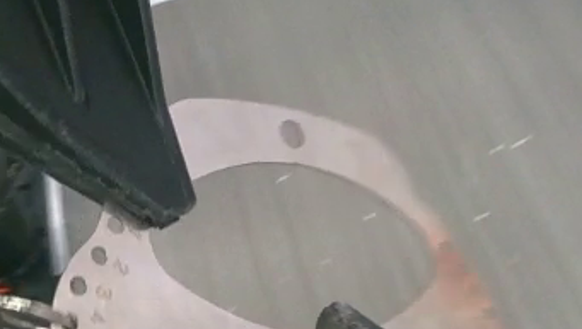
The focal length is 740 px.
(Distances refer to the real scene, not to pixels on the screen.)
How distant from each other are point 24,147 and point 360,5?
507 millimetres

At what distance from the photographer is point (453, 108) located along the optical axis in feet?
1.881

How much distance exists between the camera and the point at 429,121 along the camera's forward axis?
569 mm

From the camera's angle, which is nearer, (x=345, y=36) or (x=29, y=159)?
(x=29, y=159)

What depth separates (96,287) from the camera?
0.161 meters

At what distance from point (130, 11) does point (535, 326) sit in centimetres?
37.3

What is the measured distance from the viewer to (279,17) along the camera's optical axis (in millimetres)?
645

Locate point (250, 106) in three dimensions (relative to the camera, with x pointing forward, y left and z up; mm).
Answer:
(221, 13, 17)

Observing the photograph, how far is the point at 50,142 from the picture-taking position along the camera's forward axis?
163mm

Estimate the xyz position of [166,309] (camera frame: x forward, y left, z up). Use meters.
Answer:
(0.171, 0.030, -0.034)

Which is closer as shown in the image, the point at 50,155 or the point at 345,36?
the point at 50,155

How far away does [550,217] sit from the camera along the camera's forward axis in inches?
20.27

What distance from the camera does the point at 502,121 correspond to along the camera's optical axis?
562 millimetres

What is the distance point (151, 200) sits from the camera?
0.568ft

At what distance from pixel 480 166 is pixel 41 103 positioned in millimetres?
426

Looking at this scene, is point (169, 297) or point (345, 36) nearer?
point (169, 297)

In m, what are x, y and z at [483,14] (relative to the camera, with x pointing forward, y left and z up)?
(0.623, -0.147, 0.116)

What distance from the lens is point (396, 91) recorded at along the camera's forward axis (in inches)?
23.12

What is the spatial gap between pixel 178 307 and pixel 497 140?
420 millimetres

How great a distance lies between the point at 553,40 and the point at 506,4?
5.0 cm
